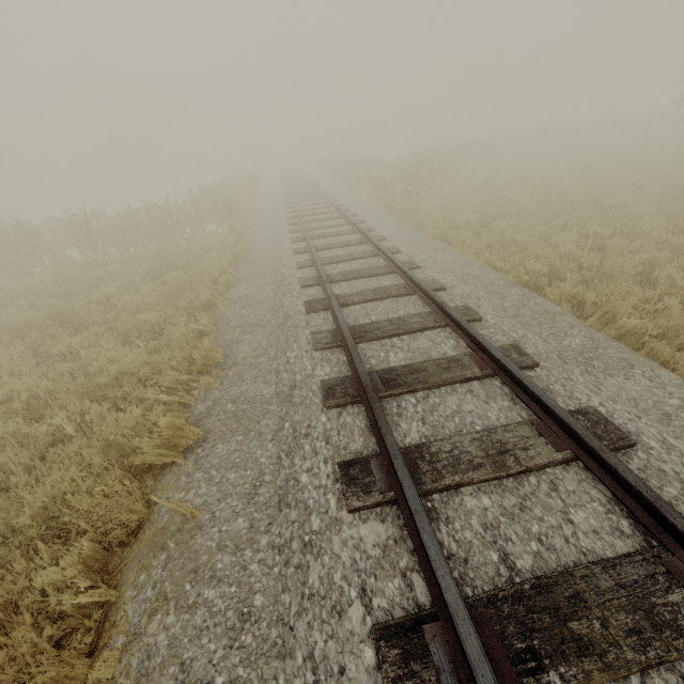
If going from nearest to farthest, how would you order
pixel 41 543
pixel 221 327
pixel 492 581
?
pixel 492 581
pixel 41 543
pixel 221 327

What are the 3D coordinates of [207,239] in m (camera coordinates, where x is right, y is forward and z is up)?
(-4.63, 11.81, 3.53)

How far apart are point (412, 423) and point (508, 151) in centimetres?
3338

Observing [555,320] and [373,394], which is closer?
[373,394]

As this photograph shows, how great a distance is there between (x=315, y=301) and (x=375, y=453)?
3.53 metres

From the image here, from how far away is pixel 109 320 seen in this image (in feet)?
24.9

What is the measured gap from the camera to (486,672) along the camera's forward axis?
165 cm

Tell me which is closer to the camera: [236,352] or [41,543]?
[41,543]

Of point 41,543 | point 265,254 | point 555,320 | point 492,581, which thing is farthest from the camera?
point 265,254

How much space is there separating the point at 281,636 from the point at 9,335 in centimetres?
882

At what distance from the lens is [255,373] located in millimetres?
4707

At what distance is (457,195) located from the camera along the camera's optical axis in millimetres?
14281

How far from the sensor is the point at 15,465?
13.4 ft

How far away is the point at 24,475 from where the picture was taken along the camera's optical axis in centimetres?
380

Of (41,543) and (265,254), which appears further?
(265,254)

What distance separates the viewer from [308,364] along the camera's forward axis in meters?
4.48

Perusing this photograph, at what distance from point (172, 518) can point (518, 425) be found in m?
3.26

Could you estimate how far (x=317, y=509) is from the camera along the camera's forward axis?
2742mm

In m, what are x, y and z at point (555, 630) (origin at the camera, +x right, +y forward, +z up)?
(1.18, 1.89, -1.59)
